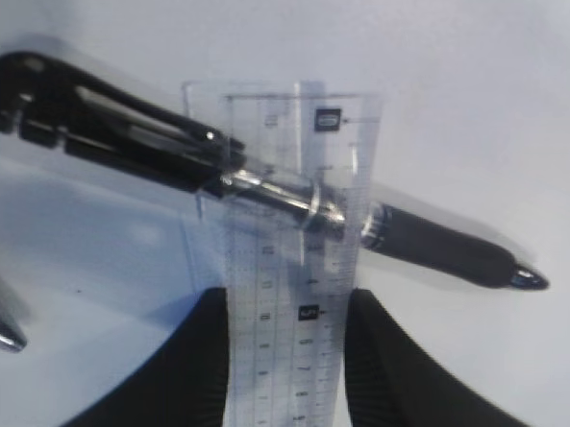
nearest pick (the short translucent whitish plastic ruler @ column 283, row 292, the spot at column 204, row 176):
The spot at column 204, row 176.
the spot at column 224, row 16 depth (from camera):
0.087 m.
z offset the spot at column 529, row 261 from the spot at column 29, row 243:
0.029 m.
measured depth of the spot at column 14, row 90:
0.079 m.
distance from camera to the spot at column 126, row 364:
0.121 m.
